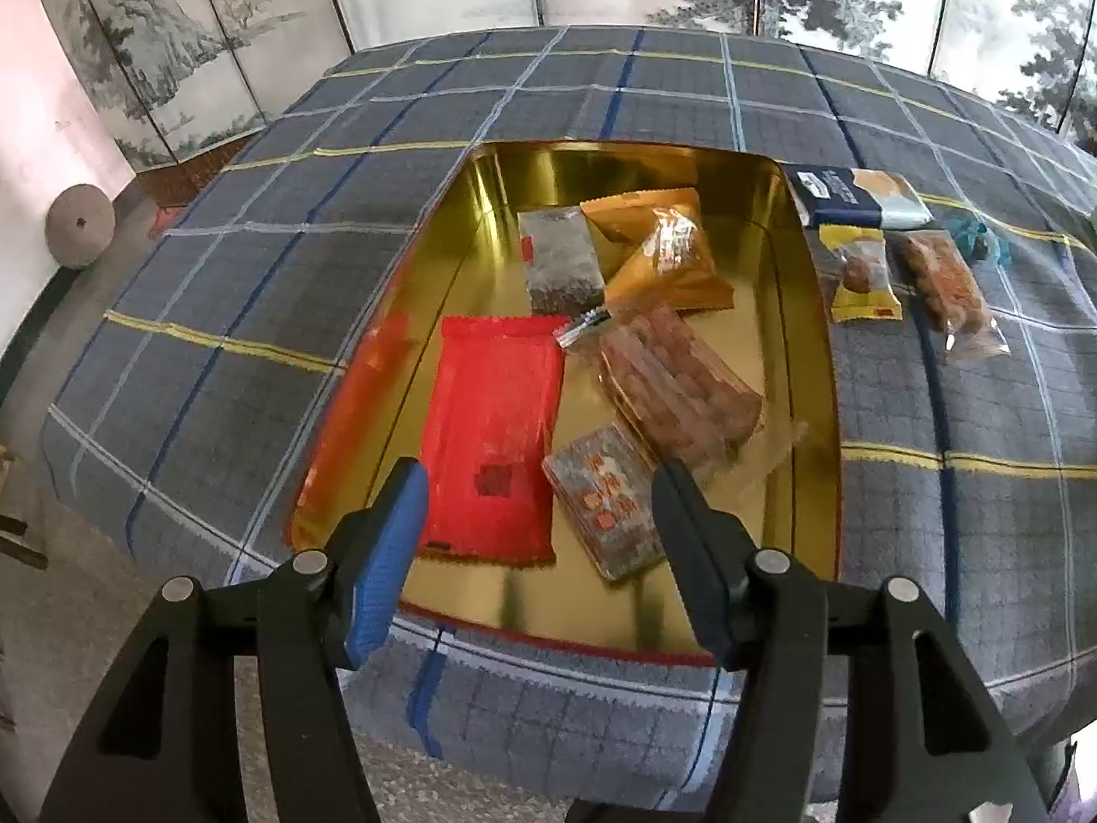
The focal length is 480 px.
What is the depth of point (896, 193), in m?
0.25
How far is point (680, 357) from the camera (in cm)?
19.0
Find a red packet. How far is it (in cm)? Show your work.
Pixel: (500, 370)
Edge pixels: (423, 434), (549, 441)
Size in pixels = sqrt((549 - 423)**2 + (441 - 434)**2) = 126 px
True size ~ 5.2 cm
Distance from the camera = focal length * true size / size in pixels = 480 * 5.2 / 126 = 19.8 cm
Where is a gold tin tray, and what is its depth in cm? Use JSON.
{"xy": [461, 269], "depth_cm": 26.3}
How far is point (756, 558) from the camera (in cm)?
7.1
